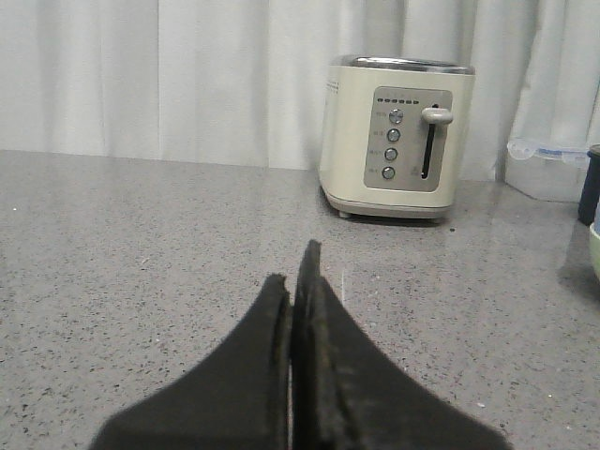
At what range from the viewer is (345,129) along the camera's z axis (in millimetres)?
501

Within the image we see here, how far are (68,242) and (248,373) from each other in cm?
40.8

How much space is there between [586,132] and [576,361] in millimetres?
607

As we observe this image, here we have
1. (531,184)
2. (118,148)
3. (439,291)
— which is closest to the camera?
(439,291)

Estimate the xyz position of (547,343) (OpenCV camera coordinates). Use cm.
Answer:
(16.6, 9.4, 31.3)

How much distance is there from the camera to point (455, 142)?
49.9 centimetres

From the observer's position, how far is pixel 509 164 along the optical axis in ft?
2.428

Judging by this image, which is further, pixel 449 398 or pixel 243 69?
pixel 243 69

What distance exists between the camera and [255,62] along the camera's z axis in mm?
724

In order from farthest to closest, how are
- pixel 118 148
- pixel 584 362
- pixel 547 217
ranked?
pixel 118 148, pixel 547 217, pixel 584 362

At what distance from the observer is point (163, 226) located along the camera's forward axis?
0.480 metres

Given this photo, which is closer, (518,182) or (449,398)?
(449,398)

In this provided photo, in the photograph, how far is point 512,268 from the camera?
43.0cm

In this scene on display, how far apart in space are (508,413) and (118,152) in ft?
2.258

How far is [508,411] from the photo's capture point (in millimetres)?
247

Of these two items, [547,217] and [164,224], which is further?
[547,217]

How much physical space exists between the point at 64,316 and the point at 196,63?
508 millimetres

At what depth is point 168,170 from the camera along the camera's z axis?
0.712 m

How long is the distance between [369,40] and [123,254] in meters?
0.529

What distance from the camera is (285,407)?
0.262 ft

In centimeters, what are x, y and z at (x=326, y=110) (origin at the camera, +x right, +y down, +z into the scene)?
(3.3, -12.0, 58.8)

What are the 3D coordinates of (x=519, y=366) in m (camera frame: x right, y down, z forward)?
(0.135, 0.100, 0.287)

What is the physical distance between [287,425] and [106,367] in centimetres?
21.2
